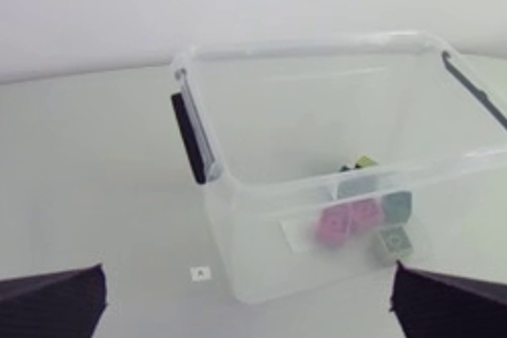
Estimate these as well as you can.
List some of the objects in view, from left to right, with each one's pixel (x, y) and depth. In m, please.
1. pink block: [334, 221], 0.325 m
2. pink block: [364, 215], 0.333 m
3. gray-green block: [390, 245], 0.407 m

